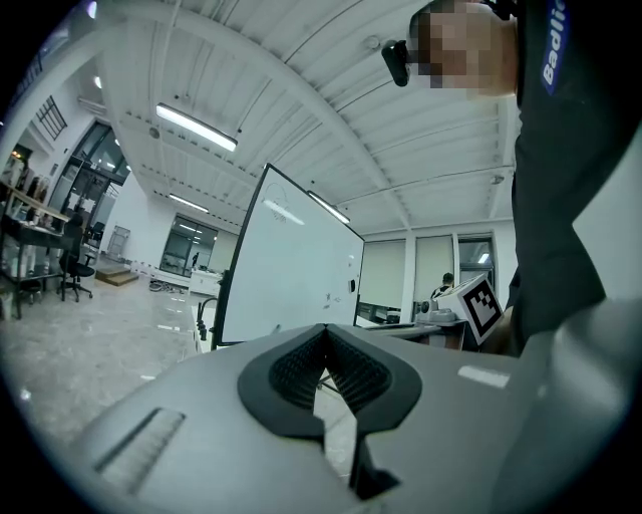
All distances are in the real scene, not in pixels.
Question: Between point x=261, y=122 and point x=409, y=127, how far is it? Tell me briefly.
Answer: About 1.73 meters.

Question: How far off is point x=197, y=339 from point x=256, y=322? Tell me briefly.
Answer: ~0.79 meters

Question: Distance of point x=409, y=127 from the lens? Answer in a sentence.
Answer: The camera is 1.24 meters from point x=409, y=127.

Question: Point x=370, y=125 from point x=300, y=130, distance? Tell me briefly.
Answer: Estimated: 0.83 meters.

Question: From the camera's point of view, which is nearer: point x=370, y=125 or point x=256, y=322? Answer in a sentence.
Answer: The closer one is point x=256, y=322.

Question: What distance is point x=300, y=130 from the camera at? Tell me briefly.
Answer: Maybe 1.55 meters.

Question: Compute the depth of point x=197, y=339 in camera coordinates. Tell me briefly.
Answer: Somewhere near 0.86 meters.

